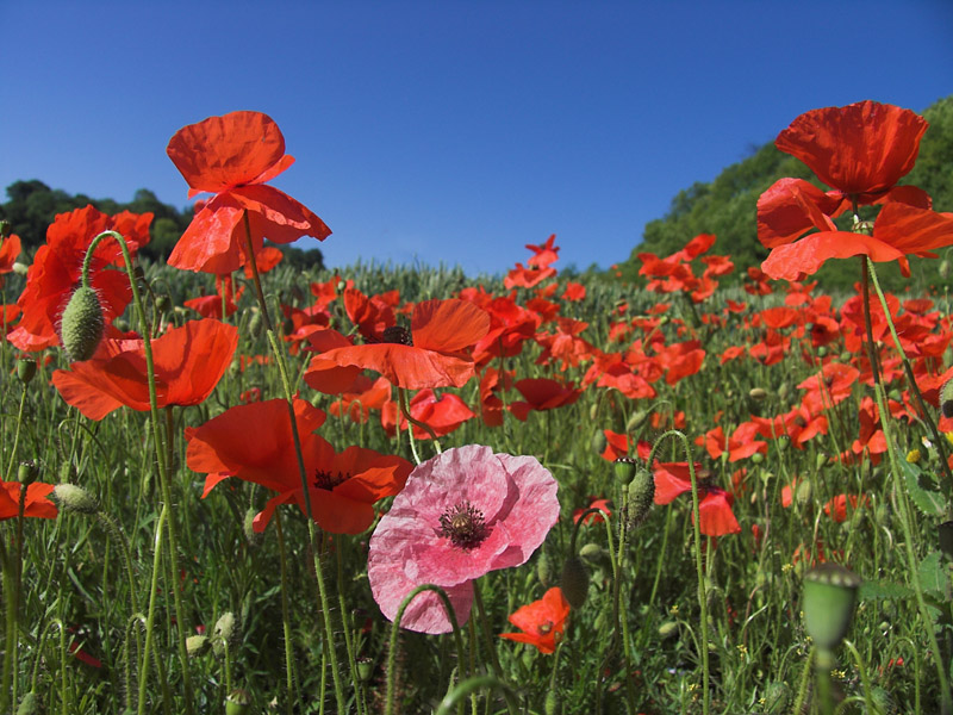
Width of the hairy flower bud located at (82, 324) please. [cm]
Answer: About 1.3 cm, judging by the image.
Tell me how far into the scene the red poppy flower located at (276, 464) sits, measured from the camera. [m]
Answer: 0.278 m or so.
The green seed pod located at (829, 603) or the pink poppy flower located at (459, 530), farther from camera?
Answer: The pink poppy flower, it's more distant.
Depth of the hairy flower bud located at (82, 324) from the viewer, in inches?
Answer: The camera is 10.2 in from the hairy flower bud located at (82, 324).
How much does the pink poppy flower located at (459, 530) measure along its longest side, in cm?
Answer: About 6.1 cm, I think.
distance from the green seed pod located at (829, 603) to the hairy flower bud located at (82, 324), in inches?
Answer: My estimate is 8.2 in.
